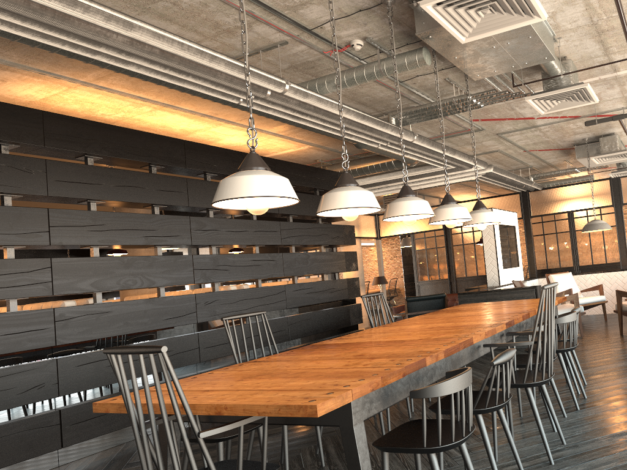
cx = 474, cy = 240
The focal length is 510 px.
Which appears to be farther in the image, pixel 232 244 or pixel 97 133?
pixel 232 244

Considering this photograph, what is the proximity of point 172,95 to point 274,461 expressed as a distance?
11.6 ft

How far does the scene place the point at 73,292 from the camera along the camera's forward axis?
13.2 feet

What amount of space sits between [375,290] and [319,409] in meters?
15.3

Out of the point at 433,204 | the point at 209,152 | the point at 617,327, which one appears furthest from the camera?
the point at 433,204

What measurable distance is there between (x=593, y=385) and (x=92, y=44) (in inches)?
176

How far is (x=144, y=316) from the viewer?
453 centimetres

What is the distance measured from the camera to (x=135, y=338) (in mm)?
4489

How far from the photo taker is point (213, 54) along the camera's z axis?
3.37 m

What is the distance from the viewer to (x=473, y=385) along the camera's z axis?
5098 millimetres

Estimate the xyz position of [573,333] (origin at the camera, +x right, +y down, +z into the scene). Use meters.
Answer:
(0.79, 0.74, 4.07)

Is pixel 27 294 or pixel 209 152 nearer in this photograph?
pixel 27 294

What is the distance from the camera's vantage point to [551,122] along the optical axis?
7.23 metres

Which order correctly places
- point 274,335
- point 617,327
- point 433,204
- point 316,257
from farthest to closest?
point 433,204 → point 617,327 → point 316,257 → point 274,335

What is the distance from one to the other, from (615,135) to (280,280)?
11177mm

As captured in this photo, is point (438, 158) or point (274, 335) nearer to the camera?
point (274, 335)

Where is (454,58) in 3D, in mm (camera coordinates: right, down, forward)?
(-174, -1462, 4096)

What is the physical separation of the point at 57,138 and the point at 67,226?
70cm

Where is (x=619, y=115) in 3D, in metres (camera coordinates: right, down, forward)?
(1.71, -1.48, 6.04)

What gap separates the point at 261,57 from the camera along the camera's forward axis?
426cm

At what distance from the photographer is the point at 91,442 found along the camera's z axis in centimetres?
408

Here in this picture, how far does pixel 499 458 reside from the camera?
3109 millimetres

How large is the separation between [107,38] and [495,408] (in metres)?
3.03
